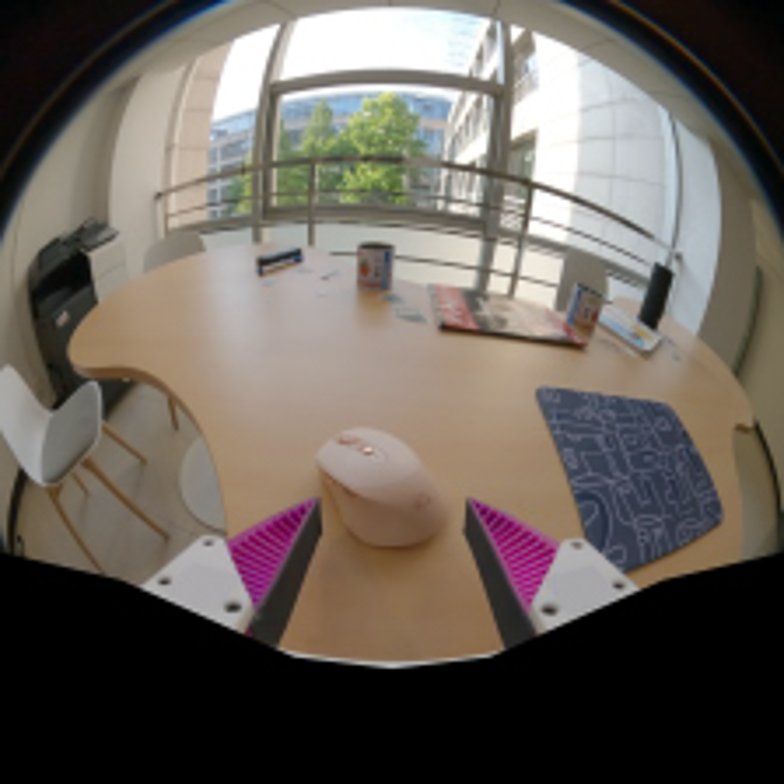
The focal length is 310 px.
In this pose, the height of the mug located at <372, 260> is 8 centimetres.
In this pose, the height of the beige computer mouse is 4 centimetres.
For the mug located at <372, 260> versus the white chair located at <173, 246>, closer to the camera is the mug.
